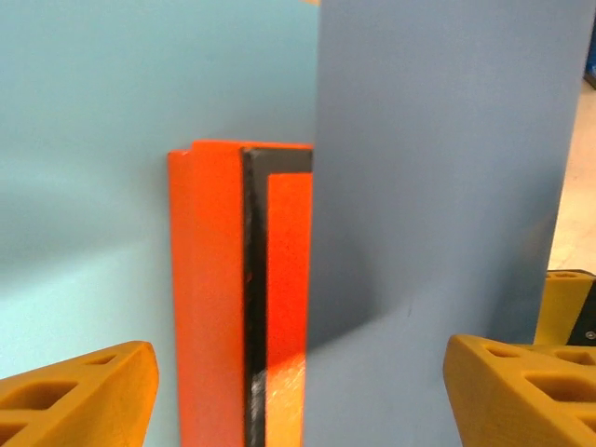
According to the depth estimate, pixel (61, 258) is 5in from the camera.
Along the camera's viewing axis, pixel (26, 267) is 4in out.
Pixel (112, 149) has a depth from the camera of 5in.
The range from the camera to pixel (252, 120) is 6in.
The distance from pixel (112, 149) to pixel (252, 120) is 2in.
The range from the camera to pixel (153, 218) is 5in.
